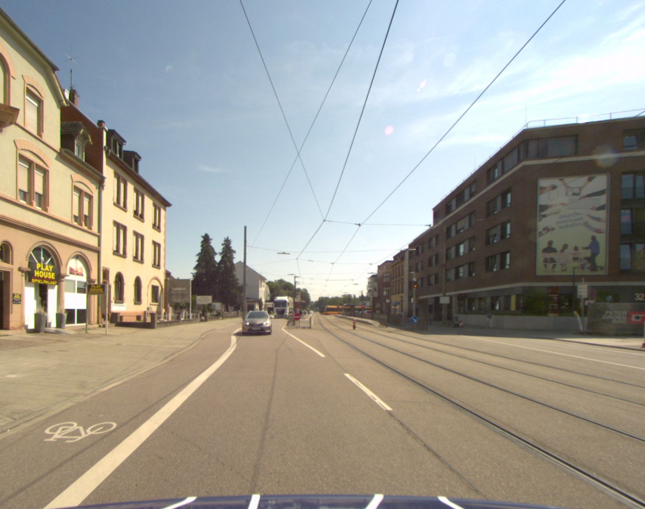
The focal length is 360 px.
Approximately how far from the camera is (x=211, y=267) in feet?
229

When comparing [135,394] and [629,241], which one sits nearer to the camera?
[135,394]

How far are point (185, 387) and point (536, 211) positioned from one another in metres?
36.1

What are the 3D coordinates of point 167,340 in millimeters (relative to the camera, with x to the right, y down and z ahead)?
(-7477, 4065, 15934)

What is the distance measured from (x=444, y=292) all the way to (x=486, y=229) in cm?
1426

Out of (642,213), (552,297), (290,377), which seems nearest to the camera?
(290,377)

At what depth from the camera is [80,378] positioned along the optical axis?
23.9ft

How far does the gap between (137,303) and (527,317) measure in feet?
105

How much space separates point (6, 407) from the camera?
4.94 meters

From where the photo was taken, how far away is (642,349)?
1849cm

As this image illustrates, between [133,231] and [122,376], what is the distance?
2048 centimetres

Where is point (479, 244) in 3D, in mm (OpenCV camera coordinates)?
(16552, -598, 44631)

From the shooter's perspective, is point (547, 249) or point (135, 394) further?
point (547, 249)

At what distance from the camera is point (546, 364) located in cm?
1205

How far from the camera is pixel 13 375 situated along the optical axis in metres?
6.94

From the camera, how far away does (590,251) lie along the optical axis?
35.4 m

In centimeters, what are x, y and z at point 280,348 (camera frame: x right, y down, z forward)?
(-183, 388, 1447)

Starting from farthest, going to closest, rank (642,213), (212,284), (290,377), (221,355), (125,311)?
(212,284) → (642,213) → (125,311) → (221,355) → (290,377)

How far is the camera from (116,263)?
2255cm

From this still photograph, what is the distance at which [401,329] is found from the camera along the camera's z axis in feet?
97.1

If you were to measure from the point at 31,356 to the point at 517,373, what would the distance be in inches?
542

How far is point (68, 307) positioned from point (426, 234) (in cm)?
5674

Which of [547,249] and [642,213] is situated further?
[642,213]
